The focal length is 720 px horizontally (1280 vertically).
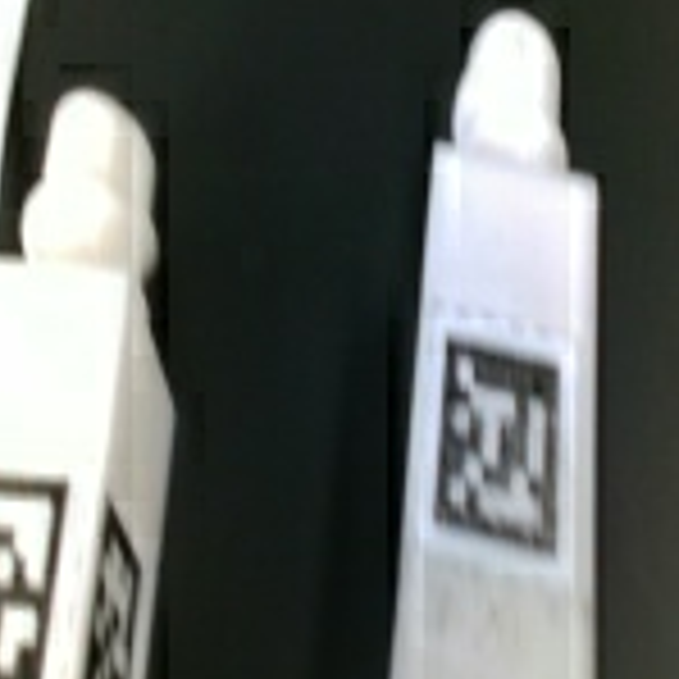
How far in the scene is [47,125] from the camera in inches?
6.93

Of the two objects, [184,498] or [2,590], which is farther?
[184,498]

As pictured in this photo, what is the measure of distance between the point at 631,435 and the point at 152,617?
0.099 metres

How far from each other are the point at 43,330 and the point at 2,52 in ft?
0.250

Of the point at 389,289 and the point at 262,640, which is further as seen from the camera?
the point at 389,289

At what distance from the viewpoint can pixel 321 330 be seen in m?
0.157

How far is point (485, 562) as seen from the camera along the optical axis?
0.358 ft

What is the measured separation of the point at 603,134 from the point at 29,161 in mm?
134

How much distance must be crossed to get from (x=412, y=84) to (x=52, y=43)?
0.288 feet

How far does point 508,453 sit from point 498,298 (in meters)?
0.017

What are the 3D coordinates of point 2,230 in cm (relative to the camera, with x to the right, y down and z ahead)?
(-7.5, -1.4, 16.8)

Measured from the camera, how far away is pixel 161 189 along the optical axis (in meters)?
0.170

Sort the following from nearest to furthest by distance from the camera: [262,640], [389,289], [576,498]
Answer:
[576,498] < [262,640] < [389,289]

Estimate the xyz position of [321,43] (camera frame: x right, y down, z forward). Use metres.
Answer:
(-0.004, -0.041, 0.180)

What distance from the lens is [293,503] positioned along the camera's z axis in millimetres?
146

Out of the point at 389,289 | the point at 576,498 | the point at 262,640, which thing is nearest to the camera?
the point at 576,498

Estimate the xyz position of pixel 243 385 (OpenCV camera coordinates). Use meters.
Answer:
(-0.020, 0.005, 0.155)

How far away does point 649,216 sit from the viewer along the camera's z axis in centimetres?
16.2

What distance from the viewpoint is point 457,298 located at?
4.86 inches

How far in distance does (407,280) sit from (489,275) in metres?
0.037

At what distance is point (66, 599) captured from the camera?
4.36 inches

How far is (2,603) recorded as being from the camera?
11.1 centimetres

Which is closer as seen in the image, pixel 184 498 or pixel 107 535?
pixel 107 535
